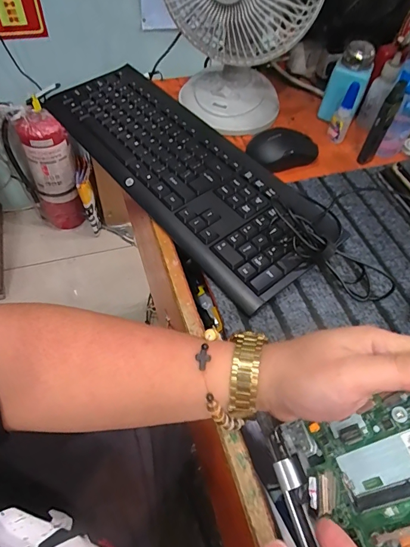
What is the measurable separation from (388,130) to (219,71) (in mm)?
255

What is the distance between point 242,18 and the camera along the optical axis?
430 mm

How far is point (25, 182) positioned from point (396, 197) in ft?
3.896

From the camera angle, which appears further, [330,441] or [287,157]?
[287,157]

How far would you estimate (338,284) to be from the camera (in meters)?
0.399

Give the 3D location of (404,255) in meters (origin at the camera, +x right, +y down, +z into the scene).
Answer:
(0.227, -0.020, 0.428)

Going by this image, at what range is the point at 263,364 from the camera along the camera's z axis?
11.03 inches

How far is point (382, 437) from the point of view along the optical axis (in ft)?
0.837

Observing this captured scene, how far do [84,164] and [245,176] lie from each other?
38.62 inches

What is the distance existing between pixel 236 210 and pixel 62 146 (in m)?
0.921

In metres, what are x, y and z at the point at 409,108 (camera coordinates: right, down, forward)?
(0.256, -0.206, 0.471)

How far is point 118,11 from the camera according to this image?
100.8 cm

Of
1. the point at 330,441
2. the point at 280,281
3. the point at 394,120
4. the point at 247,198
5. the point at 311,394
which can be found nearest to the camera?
the point at 311,394

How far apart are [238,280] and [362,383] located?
164 millimetres

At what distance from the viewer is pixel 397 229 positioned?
45.1 centimetres

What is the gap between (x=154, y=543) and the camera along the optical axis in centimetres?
44.2

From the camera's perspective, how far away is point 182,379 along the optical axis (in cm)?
28.6

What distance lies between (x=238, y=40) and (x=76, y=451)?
0.533 metres

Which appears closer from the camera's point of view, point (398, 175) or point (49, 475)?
point (49, 475)

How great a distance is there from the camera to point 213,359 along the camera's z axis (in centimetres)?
28.7

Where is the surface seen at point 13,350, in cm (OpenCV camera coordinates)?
(-14.4, 5.8, 28.3)

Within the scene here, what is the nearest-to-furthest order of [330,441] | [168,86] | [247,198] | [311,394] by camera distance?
[311,394] < [330,441] < [247,198] < [168,86]
